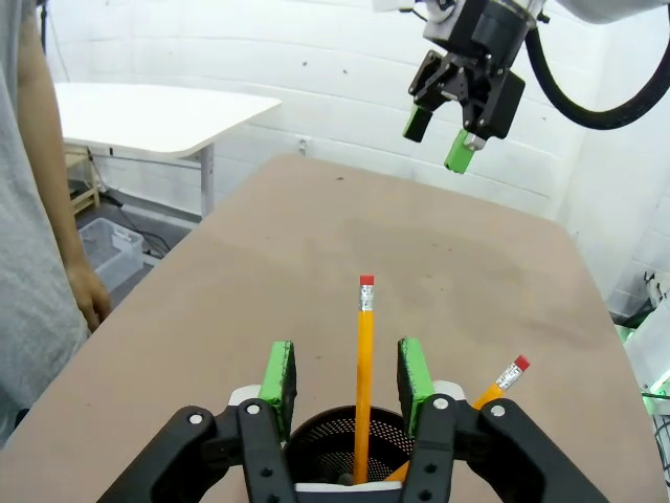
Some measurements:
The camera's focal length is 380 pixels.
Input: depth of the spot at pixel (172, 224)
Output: approximately 6.6 feet
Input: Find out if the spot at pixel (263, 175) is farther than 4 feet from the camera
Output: no
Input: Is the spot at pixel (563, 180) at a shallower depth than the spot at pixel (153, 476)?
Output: no
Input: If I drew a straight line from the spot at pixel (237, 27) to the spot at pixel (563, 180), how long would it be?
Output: approximately 5.1 feet
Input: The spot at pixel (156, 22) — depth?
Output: approximately 4.7 feet
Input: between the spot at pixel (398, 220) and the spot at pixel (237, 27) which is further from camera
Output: the spot at pixel (237, 27)
